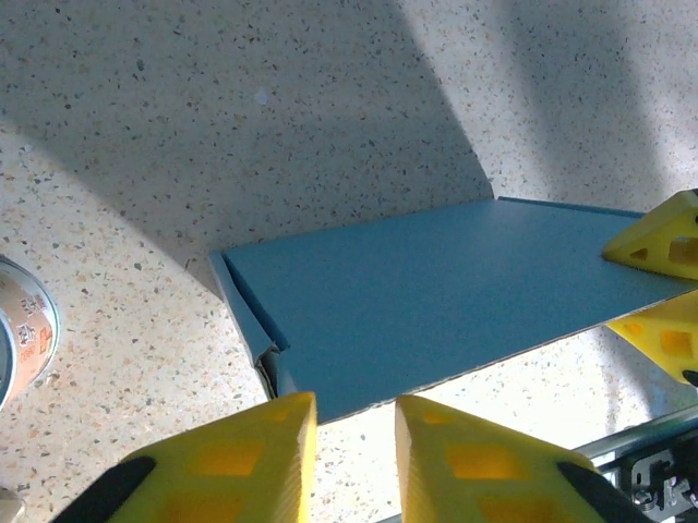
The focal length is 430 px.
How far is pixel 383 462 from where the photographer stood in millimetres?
288

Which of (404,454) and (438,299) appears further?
(438,299)

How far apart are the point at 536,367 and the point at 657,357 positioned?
180 mm

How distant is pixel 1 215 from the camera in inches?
7.96

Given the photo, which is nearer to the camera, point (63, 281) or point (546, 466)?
point (546, 466)

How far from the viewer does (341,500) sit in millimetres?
278

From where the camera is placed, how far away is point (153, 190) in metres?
0.226

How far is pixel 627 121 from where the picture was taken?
35.8 cm

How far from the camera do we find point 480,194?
12.01 inches

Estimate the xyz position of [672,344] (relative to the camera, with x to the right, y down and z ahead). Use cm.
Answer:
(12.3, 3.2, 16.0)

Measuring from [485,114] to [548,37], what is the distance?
0.284ft

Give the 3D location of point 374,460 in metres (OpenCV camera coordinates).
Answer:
(0.017, 0.135, 0.285)

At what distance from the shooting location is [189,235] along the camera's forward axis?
234 mm

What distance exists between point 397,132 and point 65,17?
0.619ft

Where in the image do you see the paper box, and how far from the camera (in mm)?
(435, 295), 153 mm

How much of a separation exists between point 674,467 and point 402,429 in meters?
0.463

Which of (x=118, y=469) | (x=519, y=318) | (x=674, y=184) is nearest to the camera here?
(x=118, y=469)

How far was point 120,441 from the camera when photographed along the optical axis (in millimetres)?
227
